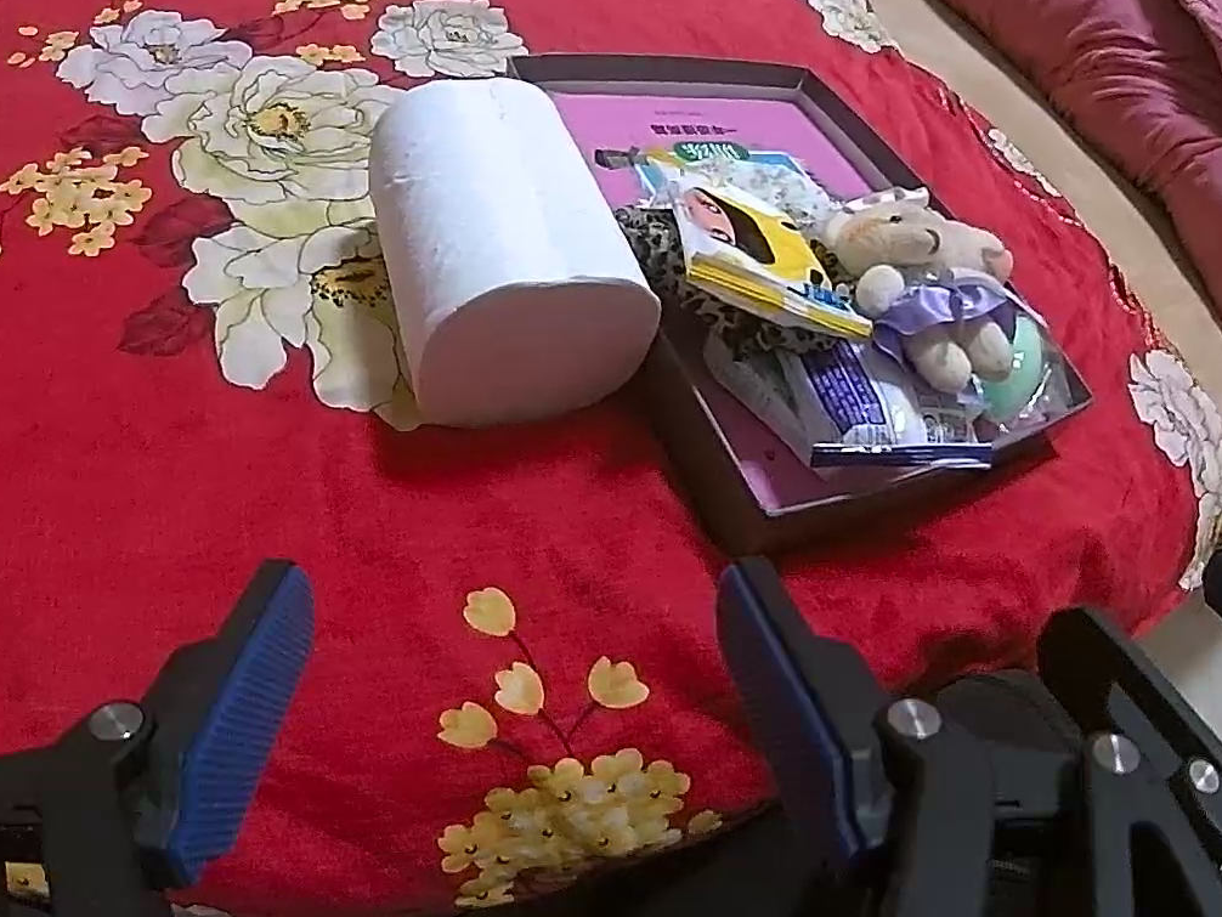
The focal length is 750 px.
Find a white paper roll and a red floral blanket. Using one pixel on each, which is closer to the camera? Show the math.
White paper roll: at (525, 309), depth ~ 24.4 cm
Red floral blanket: at (73, 357), depth ~ 27.9 cm
Compare the depths: 24.4 < 27.9
Closer: white paper roll
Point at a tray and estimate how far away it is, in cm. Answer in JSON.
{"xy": [754, 494], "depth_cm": 23.9}
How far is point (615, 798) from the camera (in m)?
0.22
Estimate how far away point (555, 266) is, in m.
0.24
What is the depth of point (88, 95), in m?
0.41
